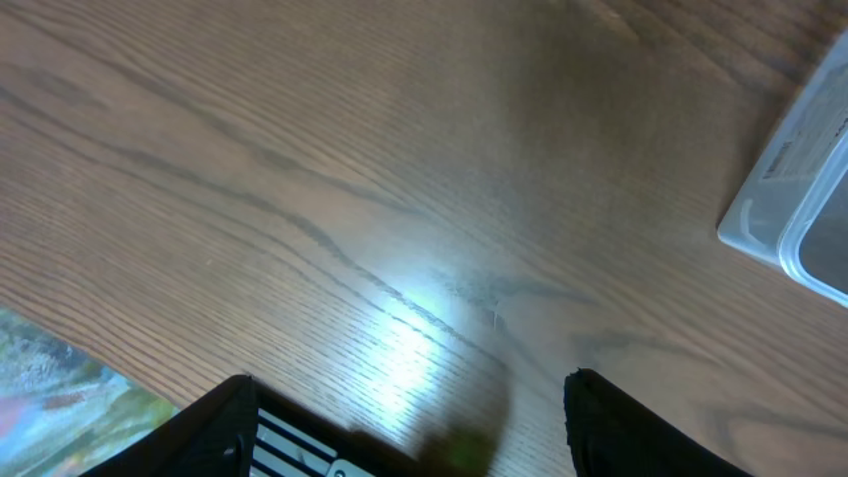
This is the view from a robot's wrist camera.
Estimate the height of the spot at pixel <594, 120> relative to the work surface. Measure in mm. 0 mm
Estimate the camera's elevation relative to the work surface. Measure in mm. 336 mm
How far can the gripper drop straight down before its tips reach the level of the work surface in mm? 246 mm
